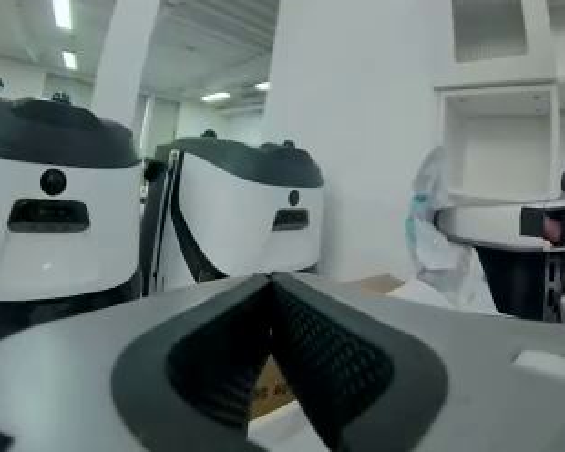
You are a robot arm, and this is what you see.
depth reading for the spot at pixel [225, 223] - 79.7 centimetres
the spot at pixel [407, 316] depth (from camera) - 8.4 centimetres
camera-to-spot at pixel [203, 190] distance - 81.3 centimetres
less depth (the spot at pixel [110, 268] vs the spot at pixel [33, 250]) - the spot at pixel [33, 250]
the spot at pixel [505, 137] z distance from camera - 67.9 centimetres
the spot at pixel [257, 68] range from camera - 387.5 centimetres
